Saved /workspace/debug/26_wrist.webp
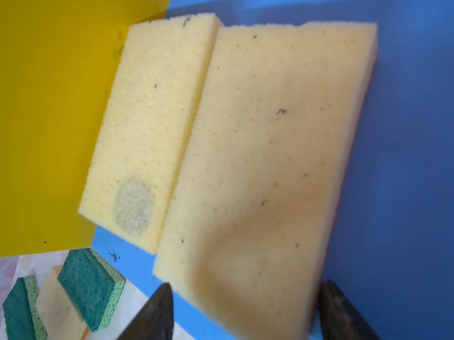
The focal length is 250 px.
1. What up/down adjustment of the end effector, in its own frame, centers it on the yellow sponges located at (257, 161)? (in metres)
0.04 m up.
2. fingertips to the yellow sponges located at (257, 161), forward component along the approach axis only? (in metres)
0.02 m.
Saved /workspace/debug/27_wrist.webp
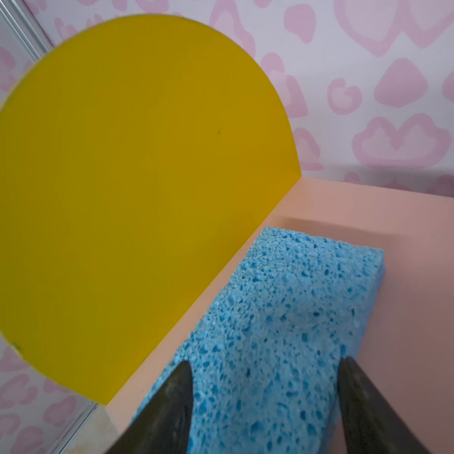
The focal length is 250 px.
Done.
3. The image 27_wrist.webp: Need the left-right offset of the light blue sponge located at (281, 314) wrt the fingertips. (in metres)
0.01 m to the right.
